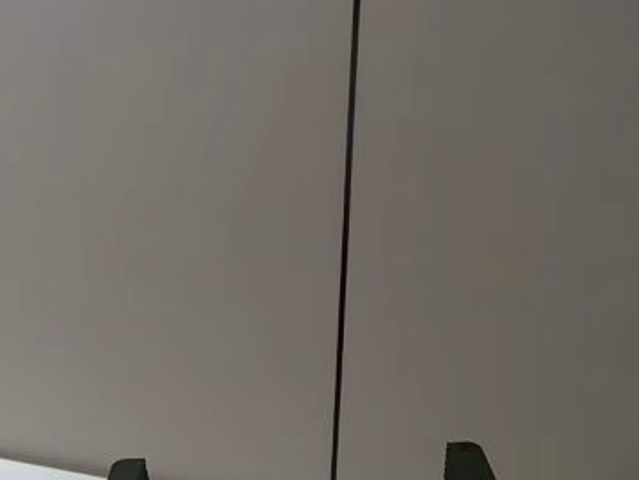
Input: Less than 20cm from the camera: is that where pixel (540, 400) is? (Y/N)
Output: N
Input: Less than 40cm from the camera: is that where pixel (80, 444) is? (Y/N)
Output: N
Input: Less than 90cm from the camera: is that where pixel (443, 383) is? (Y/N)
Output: Y
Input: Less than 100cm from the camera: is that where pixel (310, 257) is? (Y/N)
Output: Y
